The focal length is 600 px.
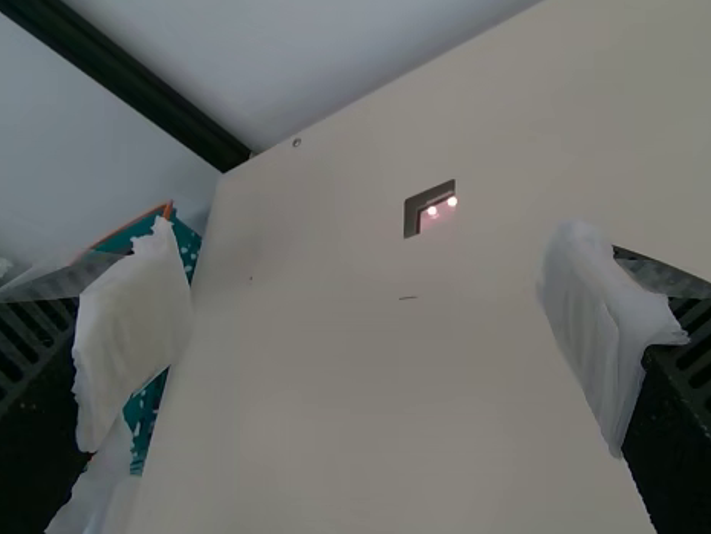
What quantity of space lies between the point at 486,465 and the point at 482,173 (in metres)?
0.278

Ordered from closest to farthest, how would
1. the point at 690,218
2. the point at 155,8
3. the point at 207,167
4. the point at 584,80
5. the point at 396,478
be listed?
the point at 690,218 < the point at 396,478 < the point at 584,80 < the point at 155,8 < the point at 207,167

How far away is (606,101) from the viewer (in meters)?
0.521

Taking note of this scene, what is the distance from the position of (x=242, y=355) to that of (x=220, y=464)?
0.122m

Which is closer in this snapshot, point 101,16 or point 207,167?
point 101,16

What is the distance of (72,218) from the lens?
1138 mm

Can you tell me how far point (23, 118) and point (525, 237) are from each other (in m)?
0.790

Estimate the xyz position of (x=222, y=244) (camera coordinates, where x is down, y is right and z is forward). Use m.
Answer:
(-0.032, -0.181, 0.840)

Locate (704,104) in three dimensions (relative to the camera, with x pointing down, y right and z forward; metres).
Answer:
(-0.130, 0.279, 0.458)

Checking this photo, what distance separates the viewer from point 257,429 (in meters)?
0.626

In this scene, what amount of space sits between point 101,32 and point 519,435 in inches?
28.15

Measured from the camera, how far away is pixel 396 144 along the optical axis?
68.9cm

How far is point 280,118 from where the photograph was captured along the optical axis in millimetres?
893

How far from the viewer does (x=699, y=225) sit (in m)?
0.418

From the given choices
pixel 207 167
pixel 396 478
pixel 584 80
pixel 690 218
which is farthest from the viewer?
pixel 207 167

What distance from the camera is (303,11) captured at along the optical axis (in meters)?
0.736

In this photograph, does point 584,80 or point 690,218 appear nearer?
point 690,218

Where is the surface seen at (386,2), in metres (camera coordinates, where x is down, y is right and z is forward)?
(-0.315, 0.037, 0.711)

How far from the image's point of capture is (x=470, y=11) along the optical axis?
706mm

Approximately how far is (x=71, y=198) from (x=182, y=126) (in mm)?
332

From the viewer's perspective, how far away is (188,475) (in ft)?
2.181

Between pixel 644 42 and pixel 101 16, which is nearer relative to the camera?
pixel 644 42

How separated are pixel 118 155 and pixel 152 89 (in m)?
0.185
